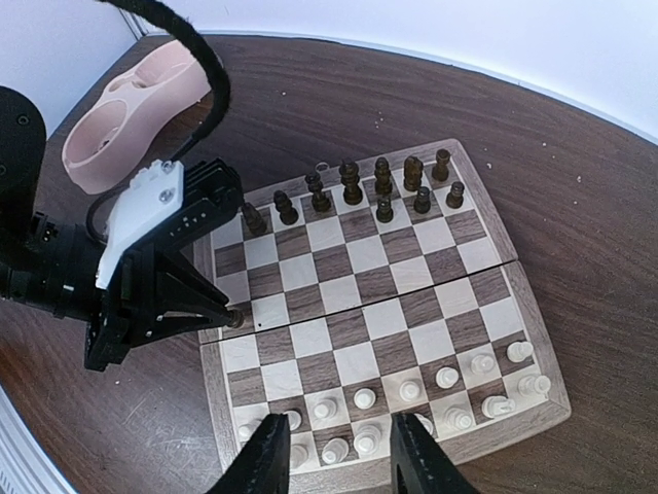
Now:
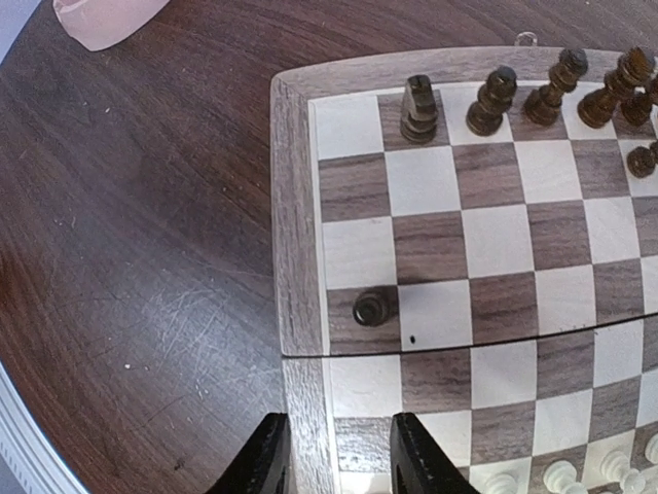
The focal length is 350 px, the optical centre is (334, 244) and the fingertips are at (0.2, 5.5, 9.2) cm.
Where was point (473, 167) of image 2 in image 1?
[284, 240]
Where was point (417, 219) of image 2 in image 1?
[258, 269]
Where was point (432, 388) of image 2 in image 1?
[272, 349]
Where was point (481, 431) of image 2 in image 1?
[304, 371]
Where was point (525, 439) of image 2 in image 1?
[333, 375]
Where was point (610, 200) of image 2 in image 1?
[364, 239]
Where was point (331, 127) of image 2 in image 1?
[220, 233]
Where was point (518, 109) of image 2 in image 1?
[309, 206]
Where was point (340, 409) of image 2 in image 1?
[229, 367]
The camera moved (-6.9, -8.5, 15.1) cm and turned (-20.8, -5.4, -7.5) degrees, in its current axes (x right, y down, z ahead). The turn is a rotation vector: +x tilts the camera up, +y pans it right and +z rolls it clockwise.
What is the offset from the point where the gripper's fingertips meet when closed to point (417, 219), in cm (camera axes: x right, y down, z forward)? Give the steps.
In image 1: (258, 269)
Lens distortion: small
Corrected for the turn = (258, 269) rotated by (20.8, 5.4, 7.5) degrees = (295, 131)
Shift in x = 295 − 417 = -122 px
Pixels from centre = 295 − 334 = -39 px
Depth = (focal length × move right − pixels from centre × move ahead) / shift = (350 × (-6.9) − (-39) × 15.1) / (-122) = (-2415 − (-588.9)) / (-122) = -1826.1 / (-122) = 15.0 cm
Right of the camera = (x − centre x) × depth / focal length = (417 − 334) × 15.0 / 350 = 3.6 cm
Down from the camera = (y − centre y) × depth / focal length = (219 − 244) × 15.0 / 350 = -1.1 cm
From the fingertips = (right, down, depth) − fingertips = (3.6, -1.1, 15.0) − (0.2, 5.5, 9.2) = (3.4, -6.6, 5.8) cm
Between the fingers? no
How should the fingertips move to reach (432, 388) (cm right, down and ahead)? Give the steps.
In image 1: (272, 349)
Lens distortion: noticeable, but triangulation still works here
Corrected for the turn = (272, 349) rotated by (20.8, 5.4, 7.5) degrees = (303, 212)
Shift in y = 212 − 388 = -176 px
Pixels from centre = 212 − 244 = -32 px
Depth = (focal length × move down − pixels from centre × move ahead) / shift = (350 × (-8.5) − (-32) × 15.1) / (-176) = (-2975 − (-483.2)) / (-176) = -2491.8 / (-176) = 14.2 cm
Right of the camera ≈ 4.4 cm
Down from the camera ≈ 6.4 cm
From the fingertips = (right, down, depth) − fingertips = (4.4, 6.4, 14.2) − (0.2, 5.5, 9.2) = (4.2, 0.9, 5.0) cm
Between the fingers? no
